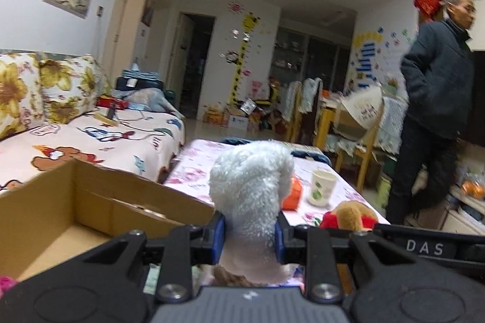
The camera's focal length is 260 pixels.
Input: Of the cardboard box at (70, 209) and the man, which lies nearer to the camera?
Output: cardboard box
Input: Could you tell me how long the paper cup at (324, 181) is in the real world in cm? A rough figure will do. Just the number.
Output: 9
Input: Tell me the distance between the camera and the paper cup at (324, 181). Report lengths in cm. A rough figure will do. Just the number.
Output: 58
